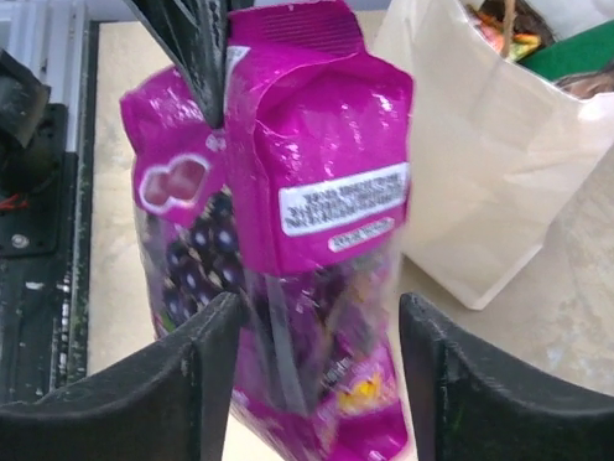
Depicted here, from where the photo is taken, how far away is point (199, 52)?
0.604ft

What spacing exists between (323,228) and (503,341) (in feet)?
1.367

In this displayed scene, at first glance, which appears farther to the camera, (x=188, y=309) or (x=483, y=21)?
(x=483, y=21)

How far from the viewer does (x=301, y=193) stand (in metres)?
0.143

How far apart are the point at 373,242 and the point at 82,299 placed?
0.420m

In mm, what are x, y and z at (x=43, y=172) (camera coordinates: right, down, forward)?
(-282, -61, 529)

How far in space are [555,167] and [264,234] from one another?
23.7 cm

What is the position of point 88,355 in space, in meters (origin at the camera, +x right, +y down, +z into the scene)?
(-0.210, 0.120, 0.468)

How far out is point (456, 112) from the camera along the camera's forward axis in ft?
1.027

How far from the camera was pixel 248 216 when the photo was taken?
0.494 ft

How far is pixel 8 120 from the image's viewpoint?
1.421ft

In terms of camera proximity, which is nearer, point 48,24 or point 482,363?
point 482,363

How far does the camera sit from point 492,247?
41.0cm

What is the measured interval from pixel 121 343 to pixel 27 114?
23.0 cm

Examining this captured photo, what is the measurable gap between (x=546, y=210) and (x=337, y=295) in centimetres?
25.1

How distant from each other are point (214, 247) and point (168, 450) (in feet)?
0.343

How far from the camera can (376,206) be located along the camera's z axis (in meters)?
0.157

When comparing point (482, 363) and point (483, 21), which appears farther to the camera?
point (483, 21)

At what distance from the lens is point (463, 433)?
0.262ft

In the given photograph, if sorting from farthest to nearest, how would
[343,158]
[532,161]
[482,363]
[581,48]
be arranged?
[581,48] → [532,161] → [343,158] → [482,363]

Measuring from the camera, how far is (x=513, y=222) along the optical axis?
1.204 feet

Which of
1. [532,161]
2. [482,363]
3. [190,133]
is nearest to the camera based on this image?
[482,363]

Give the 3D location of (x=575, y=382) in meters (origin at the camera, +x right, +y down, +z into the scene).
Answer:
(0.274, 0.155, 0.479)
